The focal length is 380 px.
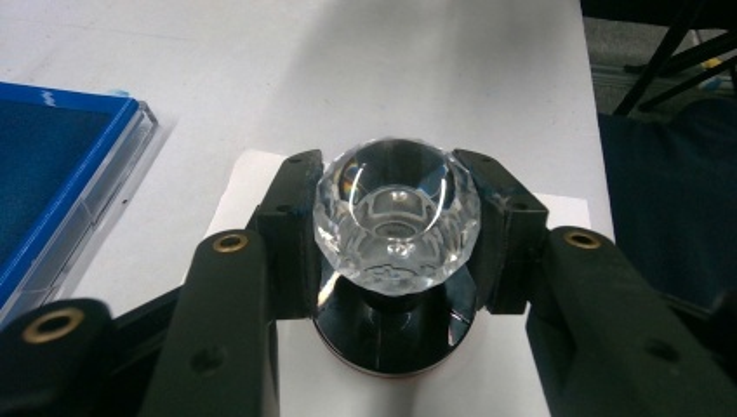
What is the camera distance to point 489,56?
0.20m

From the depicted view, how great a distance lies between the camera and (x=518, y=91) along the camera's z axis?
18.4 centimetres

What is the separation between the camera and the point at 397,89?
18.4cm

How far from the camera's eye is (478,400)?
0.12 m

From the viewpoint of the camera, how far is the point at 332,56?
0.646ft

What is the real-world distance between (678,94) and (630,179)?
1.22 metres

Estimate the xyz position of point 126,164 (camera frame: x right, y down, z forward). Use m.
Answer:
(-0.101, -0.019, 0.156)

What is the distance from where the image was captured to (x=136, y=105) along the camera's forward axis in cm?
16.0

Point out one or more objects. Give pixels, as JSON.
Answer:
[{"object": "stamp", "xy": [395, 252]}]

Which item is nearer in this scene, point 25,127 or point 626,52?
point 25,127

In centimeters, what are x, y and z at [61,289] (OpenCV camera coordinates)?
(-10.9, 2.8, 13.3)

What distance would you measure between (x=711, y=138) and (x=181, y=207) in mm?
315

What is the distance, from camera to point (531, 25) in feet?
0.69

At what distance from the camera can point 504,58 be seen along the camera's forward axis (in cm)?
19.6

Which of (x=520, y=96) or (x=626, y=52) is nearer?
(x=520, y=96)

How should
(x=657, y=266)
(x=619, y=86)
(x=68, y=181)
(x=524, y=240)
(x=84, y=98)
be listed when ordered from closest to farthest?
(x=524, y=240)
(x=68, y=181)
(x=84, y=98)
(x=657, y=266)
(x=619, y=86)

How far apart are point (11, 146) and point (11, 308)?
7.0cm

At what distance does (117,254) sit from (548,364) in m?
0.15
